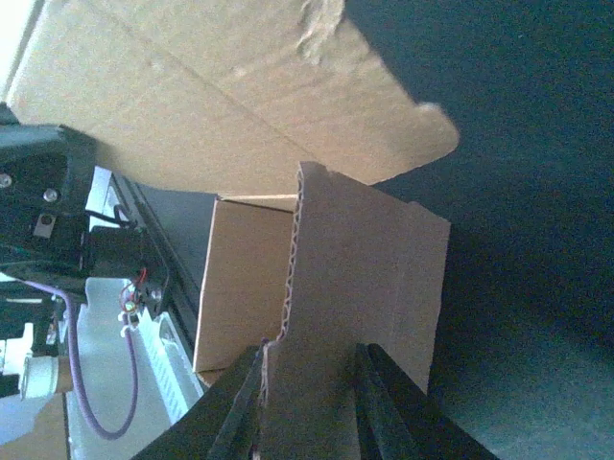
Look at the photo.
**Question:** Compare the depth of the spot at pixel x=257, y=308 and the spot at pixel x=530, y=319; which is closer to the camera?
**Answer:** the spot at pixel x=530, y=319

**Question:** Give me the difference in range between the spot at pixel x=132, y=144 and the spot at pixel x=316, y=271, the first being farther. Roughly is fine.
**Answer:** Just about 3 inches.

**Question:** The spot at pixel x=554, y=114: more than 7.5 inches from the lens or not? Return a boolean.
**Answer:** False

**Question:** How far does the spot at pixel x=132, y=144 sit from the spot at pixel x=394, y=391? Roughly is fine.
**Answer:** That's roughly 5 inches.

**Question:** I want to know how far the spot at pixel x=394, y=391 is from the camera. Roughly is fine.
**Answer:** That's 3 inches.

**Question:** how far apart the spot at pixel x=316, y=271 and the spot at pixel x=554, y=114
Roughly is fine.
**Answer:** That's roughly 5 inches.

